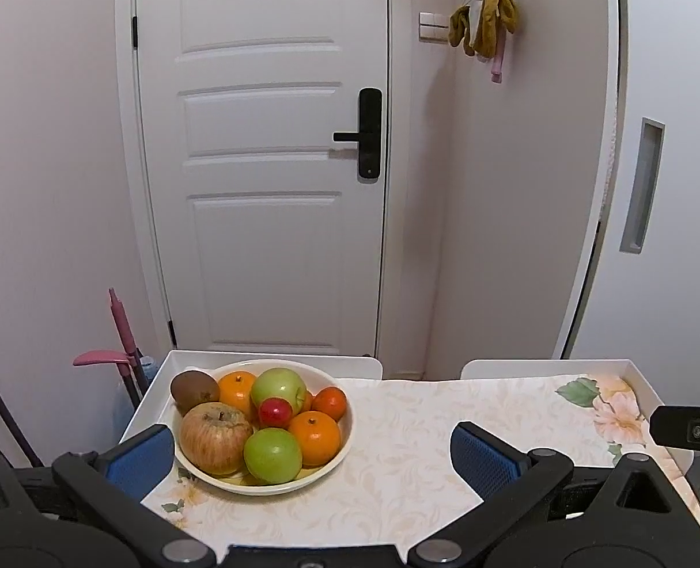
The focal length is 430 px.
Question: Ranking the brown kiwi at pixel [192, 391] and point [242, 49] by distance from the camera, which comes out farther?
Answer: Point [242, 49].

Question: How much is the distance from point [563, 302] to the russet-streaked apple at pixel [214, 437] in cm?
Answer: 52.6 cm.

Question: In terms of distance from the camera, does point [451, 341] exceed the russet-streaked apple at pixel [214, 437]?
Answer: Yes.

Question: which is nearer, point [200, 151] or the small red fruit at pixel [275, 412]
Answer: The small red fruit at pixel [275, 412].

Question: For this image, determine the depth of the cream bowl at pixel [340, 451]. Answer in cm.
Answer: 40.0 cm.

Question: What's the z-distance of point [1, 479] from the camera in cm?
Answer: 6.2 cm.

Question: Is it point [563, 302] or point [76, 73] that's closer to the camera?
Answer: Point [563, 302].

